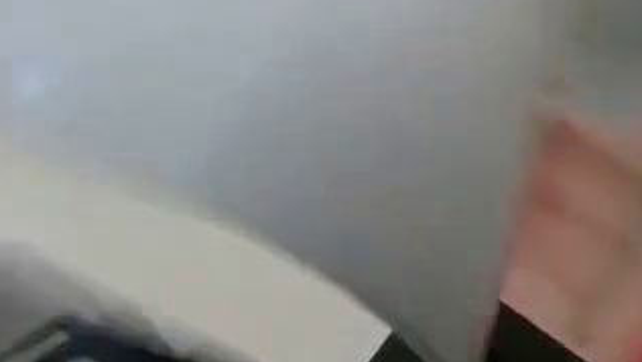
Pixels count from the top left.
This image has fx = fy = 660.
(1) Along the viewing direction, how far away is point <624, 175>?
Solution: 33 cm
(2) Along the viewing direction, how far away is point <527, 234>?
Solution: 38 cm
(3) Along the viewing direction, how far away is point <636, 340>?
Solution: 31 cm
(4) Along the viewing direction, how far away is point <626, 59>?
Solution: 30 cm
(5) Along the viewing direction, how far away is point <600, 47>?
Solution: 31 cm
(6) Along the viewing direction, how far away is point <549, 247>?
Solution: 37 cm
